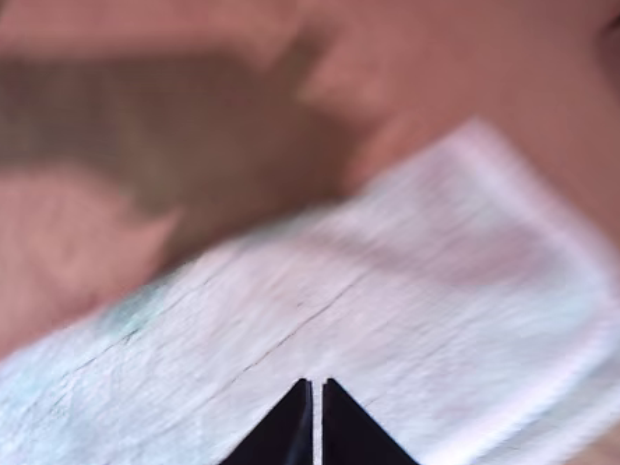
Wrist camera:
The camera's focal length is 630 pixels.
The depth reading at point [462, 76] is three hundred forty-two millimetres.
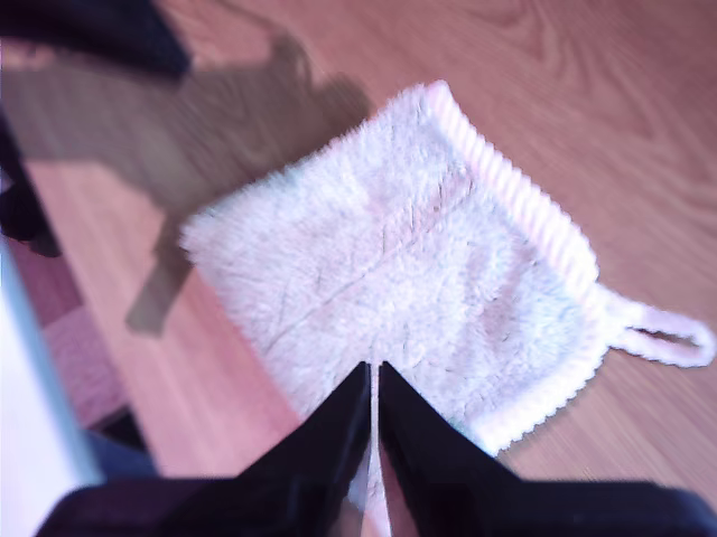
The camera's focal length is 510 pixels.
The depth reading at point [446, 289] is two hundred twenty-five millimetres.
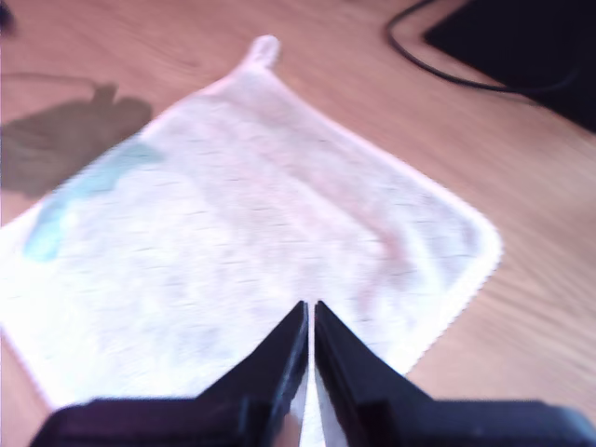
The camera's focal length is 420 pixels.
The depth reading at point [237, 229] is three hundred millimetres.
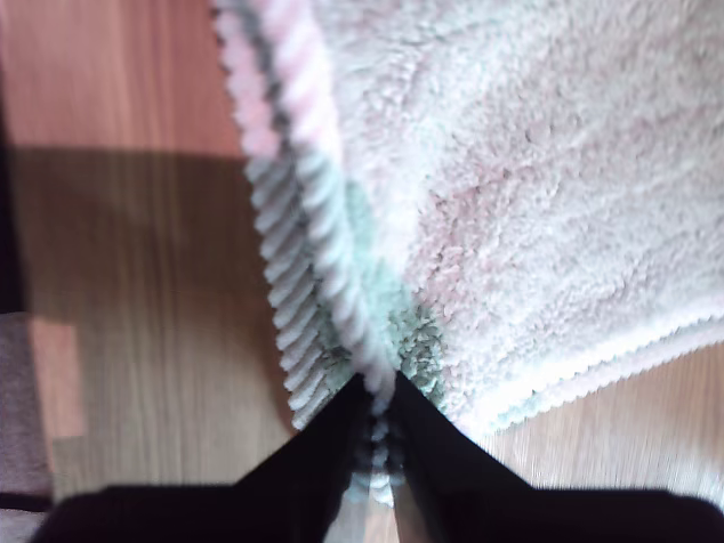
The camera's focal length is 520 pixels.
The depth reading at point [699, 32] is one hundred fifty-nine millimetres.
